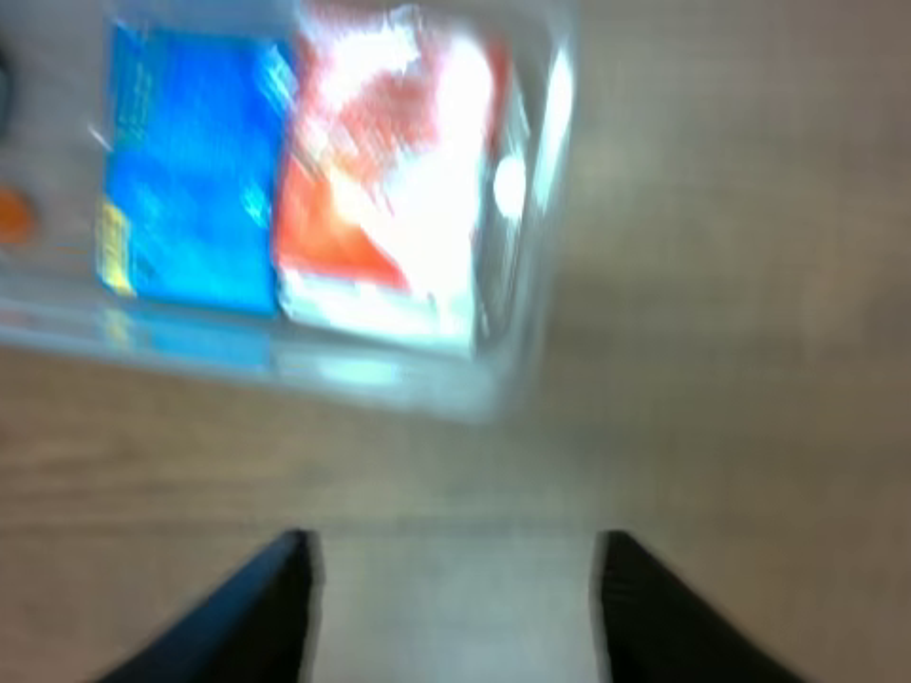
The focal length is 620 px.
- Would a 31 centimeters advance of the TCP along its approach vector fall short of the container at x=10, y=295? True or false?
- False
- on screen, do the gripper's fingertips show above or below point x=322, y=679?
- Above
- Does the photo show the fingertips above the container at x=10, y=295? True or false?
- False
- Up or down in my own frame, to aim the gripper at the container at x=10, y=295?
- Down
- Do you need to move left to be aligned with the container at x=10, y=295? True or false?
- True
